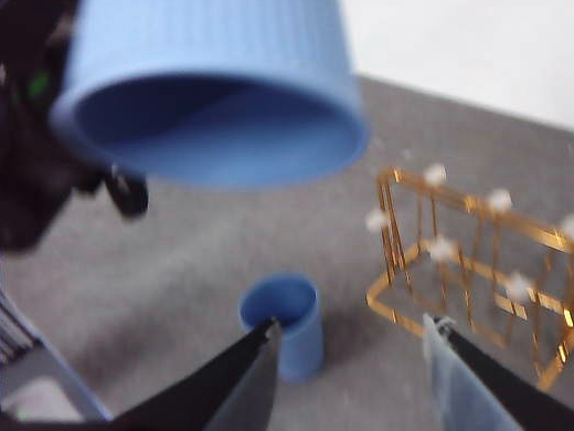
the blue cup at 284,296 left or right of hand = left
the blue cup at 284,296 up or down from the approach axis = down
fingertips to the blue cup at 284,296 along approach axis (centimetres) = 37.8
